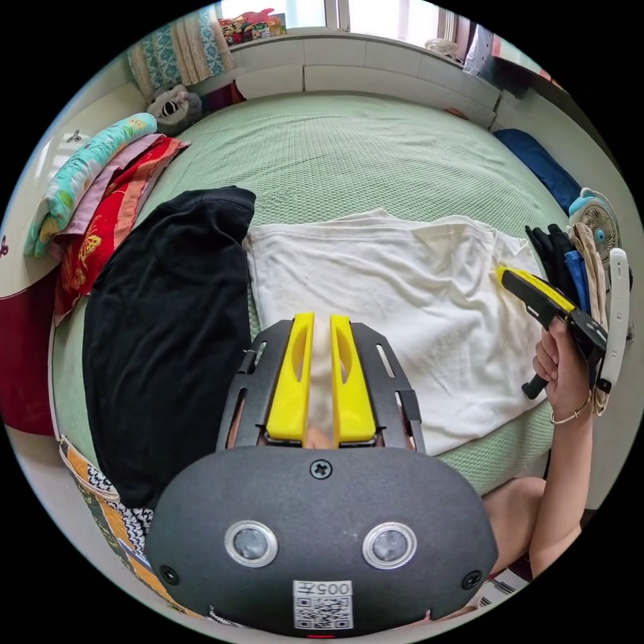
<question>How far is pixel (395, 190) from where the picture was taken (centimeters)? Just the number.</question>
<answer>25.4</answer>
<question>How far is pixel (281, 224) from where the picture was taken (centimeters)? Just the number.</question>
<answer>23.4</answer>
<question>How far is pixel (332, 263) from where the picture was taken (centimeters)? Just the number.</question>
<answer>21.9</answer>
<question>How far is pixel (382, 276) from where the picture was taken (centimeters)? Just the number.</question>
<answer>21.7</answer>
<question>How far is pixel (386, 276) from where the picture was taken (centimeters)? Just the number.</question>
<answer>21.7</answer>
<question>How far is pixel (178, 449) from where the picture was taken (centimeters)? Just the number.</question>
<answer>14.1</answer>
